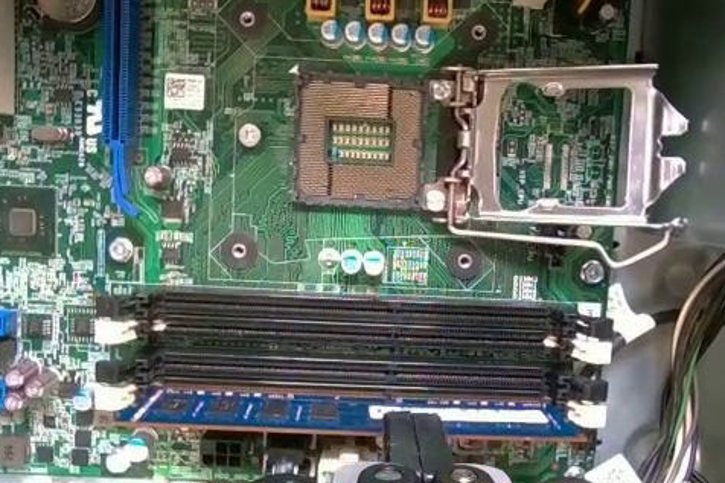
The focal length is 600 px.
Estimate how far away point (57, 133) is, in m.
0.19
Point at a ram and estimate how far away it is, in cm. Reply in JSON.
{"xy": [338, 410], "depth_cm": 18.5}
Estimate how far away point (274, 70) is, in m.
0.20
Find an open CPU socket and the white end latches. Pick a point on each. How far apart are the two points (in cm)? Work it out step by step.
Open CPU socket: pixel (360, 140), depth ≈ 19.7 cm
White end latches: pixel (584, 410), depth ≈ 18.9 cm
Gap across the image ≈ 11.2 cm
Depth gap = 19.7 - 18.9 = 0.8 cm
Straight-line distance = √(gap across the image² + depth gap²) = √(11.2² + 0.8²) = 11.2 cm
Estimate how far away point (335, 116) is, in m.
0.20
